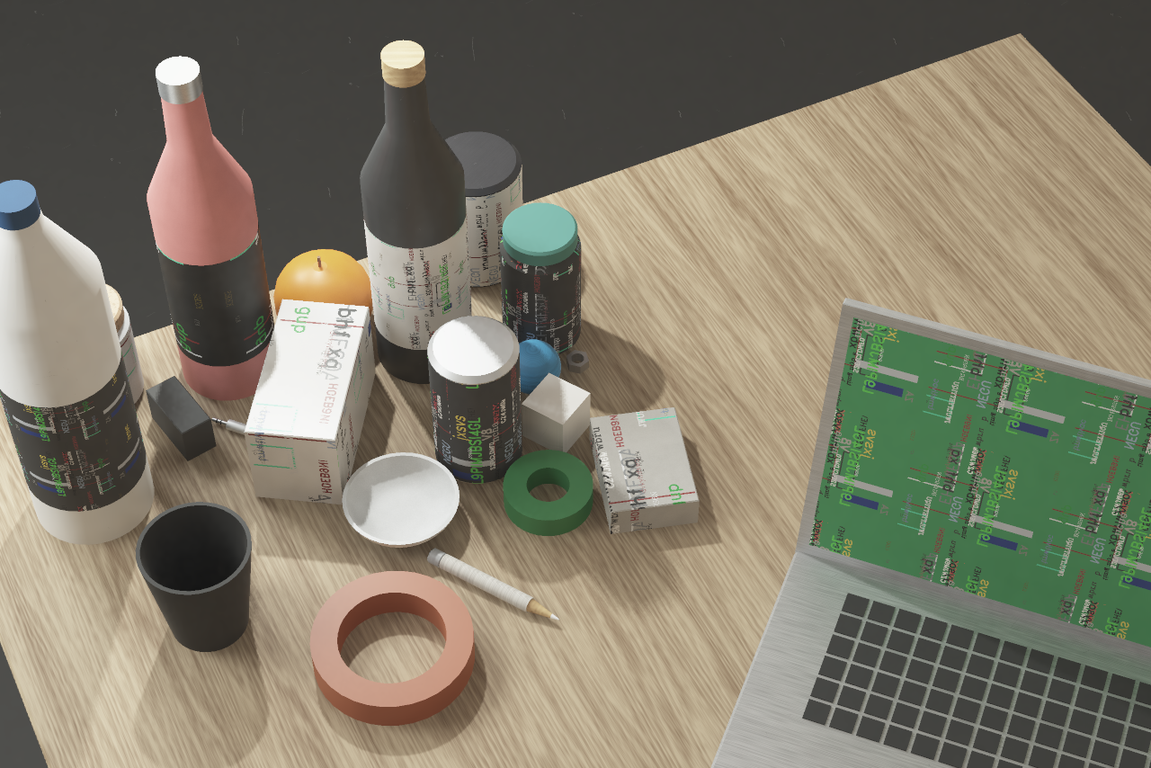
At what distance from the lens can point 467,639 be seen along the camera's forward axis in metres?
1.478

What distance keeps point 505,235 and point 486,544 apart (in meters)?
0.234

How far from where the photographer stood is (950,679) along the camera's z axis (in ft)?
4.822

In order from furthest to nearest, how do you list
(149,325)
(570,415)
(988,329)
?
(149,325), (988,329), (570,415)

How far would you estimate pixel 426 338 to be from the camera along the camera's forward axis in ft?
5.331

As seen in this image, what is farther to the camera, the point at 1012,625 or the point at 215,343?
the point at 215,343

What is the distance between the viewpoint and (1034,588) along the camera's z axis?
4.875ft

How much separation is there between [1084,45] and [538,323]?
1.714 metres

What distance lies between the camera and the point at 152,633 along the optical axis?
151.0 cm

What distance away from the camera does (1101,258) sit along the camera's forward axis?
175.5 centimetres

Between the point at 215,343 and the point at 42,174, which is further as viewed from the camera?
the point at 42,174

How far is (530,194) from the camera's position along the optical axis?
290.2 centimetres

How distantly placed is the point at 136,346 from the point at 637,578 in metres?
0.453

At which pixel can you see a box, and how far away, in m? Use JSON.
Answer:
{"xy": [311, 402], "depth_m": 1.551}

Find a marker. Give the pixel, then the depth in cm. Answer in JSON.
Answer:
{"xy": [487, 583], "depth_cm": 152.5}

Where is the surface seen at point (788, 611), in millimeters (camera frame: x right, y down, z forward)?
(151, 161, 1508)

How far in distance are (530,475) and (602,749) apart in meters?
0.230

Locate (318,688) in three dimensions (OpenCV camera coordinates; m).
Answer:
(-0.178, 0.212, 1.480)

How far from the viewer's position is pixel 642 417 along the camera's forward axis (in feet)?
5.270
